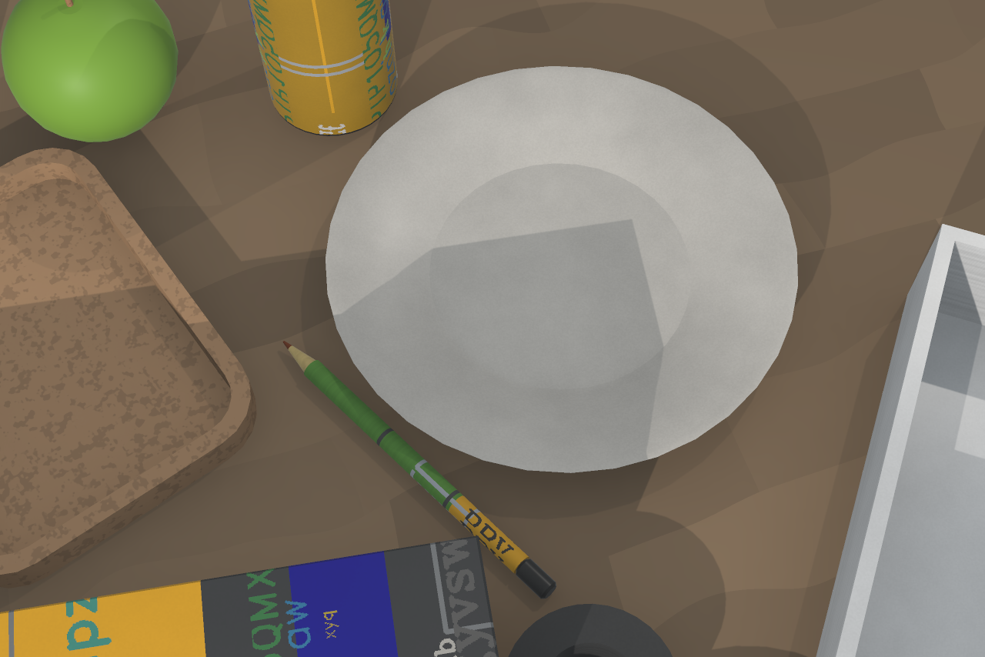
Given the surface at (211, 631) and the surface at (113, 501), the farther one from the lens is the surface at (113, 501).
The distance between the lens and the plate located at (562, 269) is 560 mm.
The pen located at (425, 475) sits 517 mm from the camera.
The surface at (516, 366) lies at roughly 540 mm from the camera.
From the lens, the surface at (636, 562) is about 508 mm away.
The camera is separated from the surface at (337, 537) by 514 mm.
